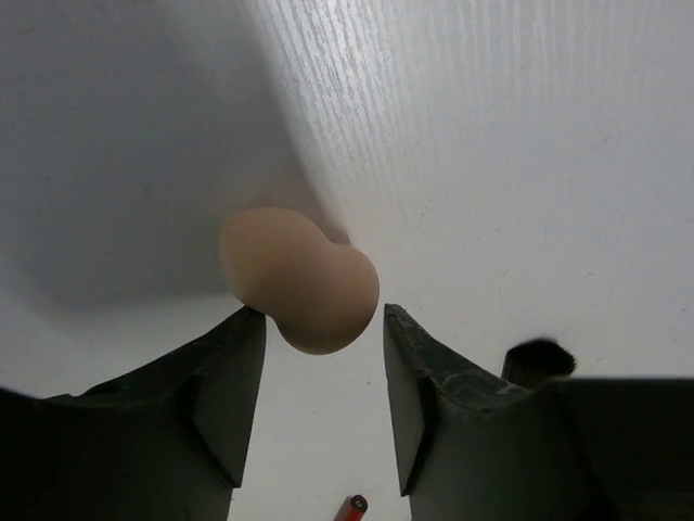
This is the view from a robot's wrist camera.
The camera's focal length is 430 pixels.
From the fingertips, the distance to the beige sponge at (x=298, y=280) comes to 1.2 in.
